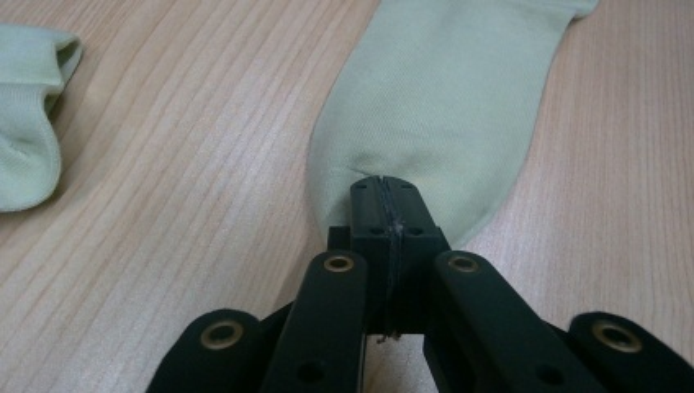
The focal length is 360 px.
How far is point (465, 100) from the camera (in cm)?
13.4
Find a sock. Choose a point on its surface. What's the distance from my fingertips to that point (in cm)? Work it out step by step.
Where the fingertips would meet: at (377, 220), depth ≈ 11.4 cm
Sock: at (442, 105), depth ≈ 13.2 cm
Ahead = object depth - fingertip depth = 13.2 - 11.4 = 1.8 cm
Right of the fingertips ≈ 2.6 cm
Down from the fingertips ≈ -4.1 cm
Straight-line distance = sqrt(ahead^2 + right^2 + down^2) = sqrt(1.8^2 + 2.6^2 + (-4.1)^2) = 5.2 cm
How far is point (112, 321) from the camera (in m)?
0.097
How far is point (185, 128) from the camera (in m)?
0.125
